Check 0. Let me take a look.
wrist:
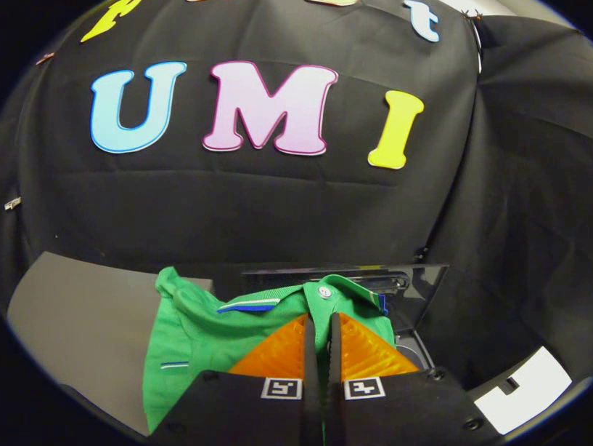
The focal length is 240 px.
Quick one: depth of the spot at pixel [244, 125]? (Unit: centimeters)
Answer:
59.8cm
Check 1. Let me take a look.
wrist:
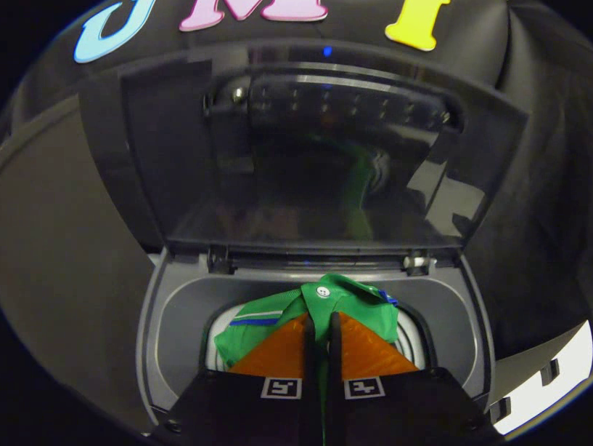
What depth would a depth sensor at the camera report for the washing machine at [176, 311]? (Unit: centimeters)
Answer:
22.9cm
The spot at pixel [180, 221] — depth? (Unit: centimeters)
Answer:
25.2cm
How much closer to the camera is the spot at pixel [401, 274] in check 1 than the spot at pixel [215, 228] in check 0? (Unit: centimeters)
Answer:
46.5cm
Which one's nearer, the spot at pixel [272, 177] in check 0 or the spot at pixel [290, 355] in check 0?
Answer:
the spot at pixel [290, 355] in check 0
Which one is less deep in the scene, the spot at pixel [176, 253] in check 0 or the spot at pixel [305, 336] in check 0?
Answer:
the spot at pixel [305, 336] in check 0
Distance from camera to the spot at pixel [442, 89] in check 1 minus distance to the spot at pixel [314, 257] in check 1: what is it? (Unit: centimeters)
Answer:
-15.1cm
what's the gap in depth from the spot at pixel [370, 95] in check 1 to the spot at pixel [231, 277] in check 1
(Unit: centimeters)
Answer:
11.0cm
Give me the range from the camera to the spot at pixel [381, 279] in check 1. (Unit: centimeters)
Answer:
25.8cm
